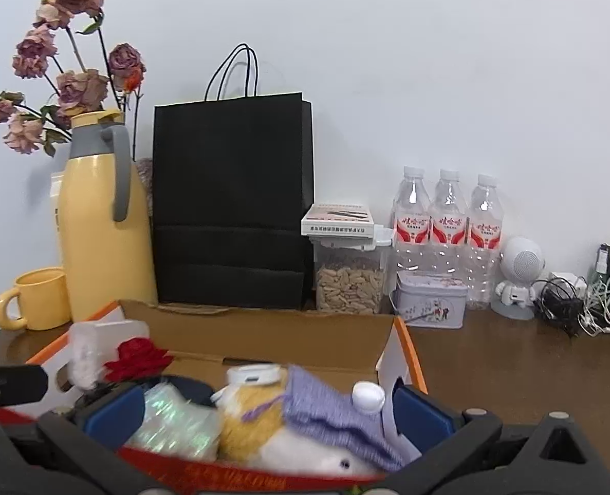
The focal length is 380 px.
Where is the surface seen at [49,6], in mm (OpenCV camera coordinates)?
(-393, -413, 422)

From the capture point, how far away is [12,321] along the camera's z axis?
444mm

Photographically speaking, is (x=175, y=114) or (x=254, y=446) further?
(x=175, y=114)

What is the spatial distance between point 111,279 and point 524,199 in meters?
0.684

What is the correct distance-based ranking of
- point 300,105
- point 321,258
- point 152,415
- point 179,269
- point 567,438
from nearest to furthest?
point 567,438, point 152,415, point 300,105, point 321,258, point 179,269

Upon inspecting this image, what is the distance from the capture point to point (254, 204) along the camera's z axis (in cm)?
56.6

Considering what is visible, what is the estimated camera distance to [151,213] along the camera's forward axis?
0.603 metres

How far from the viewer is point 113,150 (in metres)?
0.422

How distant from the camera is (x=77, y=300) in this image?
0.478 metres

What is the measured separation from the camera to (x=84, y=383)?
301mm

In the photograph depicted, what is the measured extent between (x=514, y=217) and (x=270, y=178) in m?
0.431

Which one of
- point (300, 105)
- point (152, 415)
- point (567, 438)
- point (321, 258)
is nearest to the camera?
point (567, 438)

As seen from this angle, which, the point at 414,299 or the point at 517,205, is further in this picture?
the point at 517,205

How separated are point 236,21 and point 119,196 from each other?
40.6 cm

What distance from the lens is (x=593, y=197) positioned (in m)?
0.572

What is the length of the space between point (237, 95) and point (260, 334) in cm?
44.3

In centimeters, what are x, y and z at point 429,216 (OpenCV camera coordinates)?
(20.3, -5.4, 60.1)

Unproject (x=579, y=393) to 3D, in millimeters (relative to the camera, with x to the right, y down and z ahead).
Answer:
(339, 160, 349)

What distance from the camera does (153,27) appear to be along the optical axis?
2.057ft

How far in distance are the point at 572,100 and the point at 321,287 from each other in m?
0.586

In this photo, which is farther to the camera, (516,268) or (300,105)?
(516,268)

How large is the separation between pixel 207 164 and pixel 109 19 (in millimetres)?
450

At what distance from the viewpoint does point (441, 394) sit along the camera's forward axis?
368 millimetres
